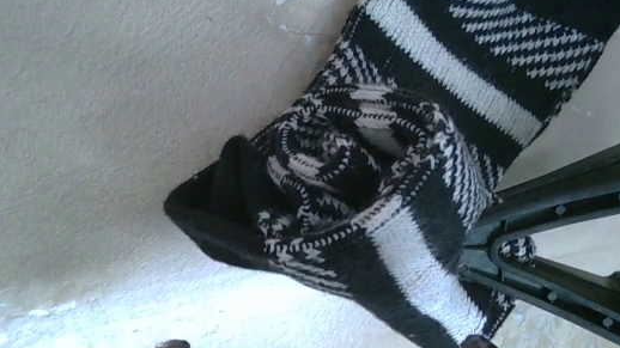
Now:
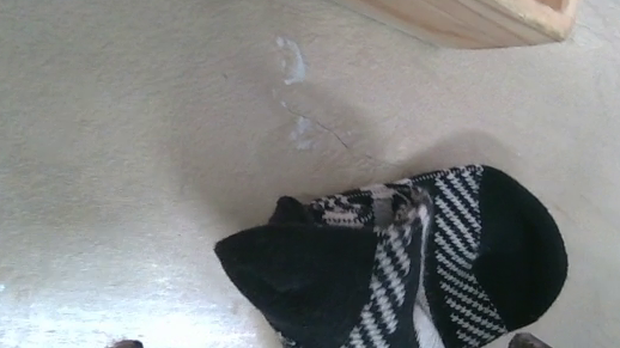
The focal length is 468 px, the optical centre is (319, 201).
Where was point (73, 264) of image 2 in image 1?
[130, 263]
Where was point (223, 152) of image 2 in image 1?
[237, 102]
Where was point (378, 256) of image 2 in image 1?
moved
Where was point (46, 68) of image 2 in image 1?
[24, 75]
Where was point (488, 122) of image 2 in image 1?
out of view
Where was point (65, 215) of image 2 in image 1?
[103, 218]
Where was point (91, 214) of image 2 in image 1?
[128, 209]
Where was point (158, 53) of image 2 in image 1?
[130, 18]
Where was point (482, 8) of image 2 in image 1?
out of view
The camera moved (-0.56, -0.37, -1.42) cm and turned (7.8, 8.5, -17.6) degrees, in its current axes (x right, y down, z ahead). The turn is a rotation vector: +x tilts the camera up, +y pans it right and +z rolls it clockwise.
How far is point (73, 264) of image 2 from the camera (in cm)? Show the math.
Match in image 1: (130, 263)
Lens distortion: small
With the camera's turn undone = (130, 263) rotated by (-7.8, -8.5, 17.6) degrees = (18, 258)
Parallax in x = 18 - 73 = -55 px
Pixels from centre = 18 - 319 = -301 px
Depth = (focal length * move right - pixels from centre * move ahead) / parallax = (468 * (-0.56) - (-301) * (-1.42)) / (-55) = (-262.08 - 427.42) / (-55) = -689.5 / (-55) = 12.5 cm
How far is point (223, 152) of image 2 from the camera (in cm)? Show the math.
Match in image 1: (237, 102)
Lens distortion: small
With the camera's turn undone = (237, 102) rotated by (-7.8, -8.5, 17.6) degrees = (192, 133)
Parallax in x = 192 - 223 = -31 px
Pixels from centre = 192 - 319 = -127 px
Depth = (focal length * move right - pixels from centre * move ahead) / parallax = (468 * (-0.56) - (-127) * (-1.42)) / (-31) = (-262.08 - 180.34) / (-31) = -442.42 / (-31) = 14.3 cm
